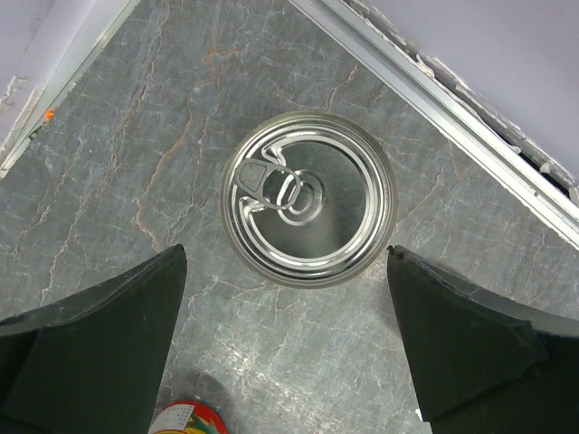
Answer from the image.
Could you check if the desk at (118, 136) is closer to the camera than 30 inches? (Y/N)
Y
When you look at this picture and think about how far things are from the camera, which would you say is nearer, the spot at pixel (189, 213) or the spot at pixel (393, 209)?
The spot at pixel (393, 209) is the nearer one.
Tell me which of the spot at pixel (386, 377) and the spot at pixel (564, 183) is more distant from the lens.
It's the spot at pixel (564, 183).
